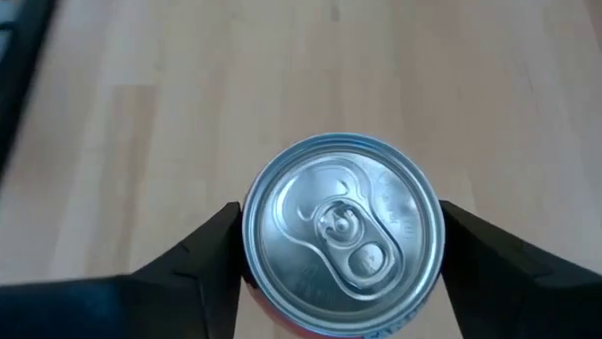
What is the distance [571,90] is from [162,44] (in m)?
0.34

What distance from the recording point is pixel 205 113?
0.24 m

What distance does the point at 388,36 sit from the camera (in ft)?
0.88

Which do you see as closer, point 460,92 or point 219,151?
point 219,151

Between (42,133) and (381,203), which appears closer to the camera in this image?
(381,203)

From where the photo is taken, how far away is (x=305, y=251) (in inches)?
3.42

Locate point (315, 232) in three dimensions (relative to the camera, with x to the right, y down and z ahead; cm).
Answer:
(0.4, 1.7, 8.8)

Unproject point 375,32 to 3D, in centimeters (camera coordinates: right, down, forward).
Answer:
(6.3, -11.6, 27.0)

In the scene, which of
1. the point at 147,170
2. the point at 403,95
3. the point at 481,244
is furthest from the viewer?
the point at 403,95

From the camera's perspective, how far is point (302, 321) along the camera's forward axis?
0.267 feet

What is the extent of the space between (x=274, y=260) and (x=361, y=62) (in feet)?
0.70

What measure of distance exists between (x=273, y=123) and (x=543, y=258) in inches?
7.61

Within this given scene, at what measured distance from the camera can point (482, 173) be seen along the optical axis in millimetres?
234

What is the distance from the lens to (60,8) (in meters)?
0.27

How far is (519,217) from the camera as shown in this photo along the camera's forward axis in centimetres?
22.4

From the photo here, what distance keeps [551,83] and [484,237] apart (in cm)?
25.8

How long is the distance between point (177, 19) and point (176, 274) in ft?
0.86

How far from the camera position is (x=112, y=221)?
21.2 cm

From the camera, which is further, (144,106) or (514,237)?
(144,106)

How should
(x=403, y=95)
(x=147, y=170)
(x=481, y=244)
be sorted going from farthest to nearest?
(x=403, y=95) → (x=147, y=170) → (x=481, y=244)

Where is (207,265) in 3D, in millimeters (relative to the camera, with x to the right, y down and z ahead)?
(-21, 21, 72)

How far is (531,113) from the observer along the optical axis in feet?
0.82

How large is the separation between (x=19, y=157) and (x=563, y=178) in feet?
1.28
